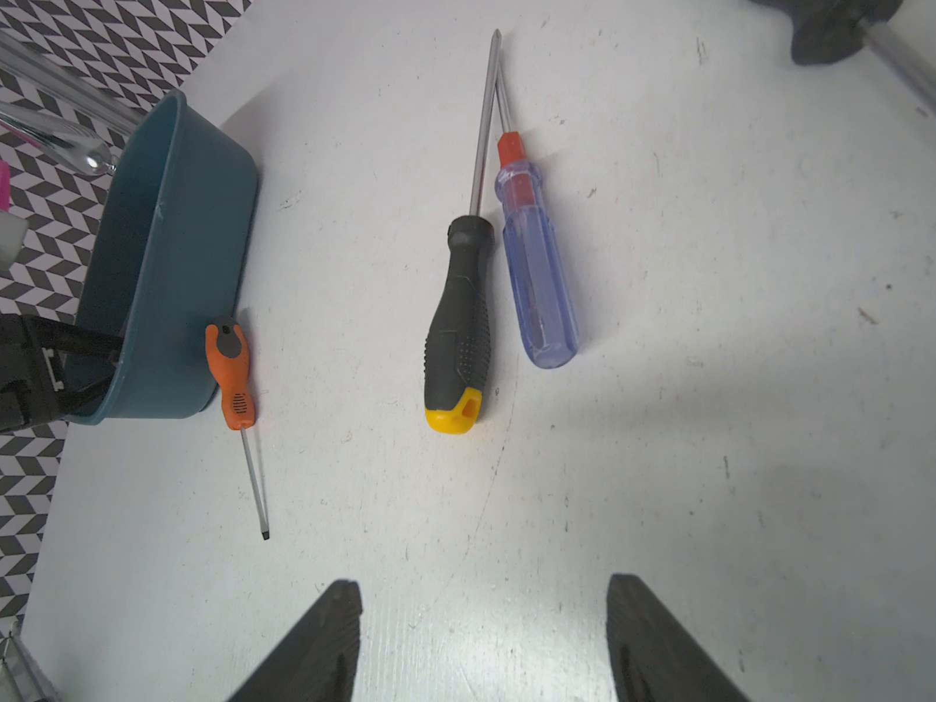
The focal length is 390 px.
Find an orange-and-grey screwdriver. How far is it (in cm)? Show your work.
Location: (228, 352)
Edge pixels: (219, 318), (268, 538)
Span in pixels = √((268 - 219)² + (538 - 318)²) = 225 px
Real span ≈ 14.6 cm
Depth = focal length × real span / span in pixels = 390 × 14.6 / 225 = 25.3 cm
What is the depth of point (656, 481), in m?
0.12
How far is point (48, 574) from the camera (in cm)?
45.7
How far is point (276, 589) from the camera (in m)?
0.22
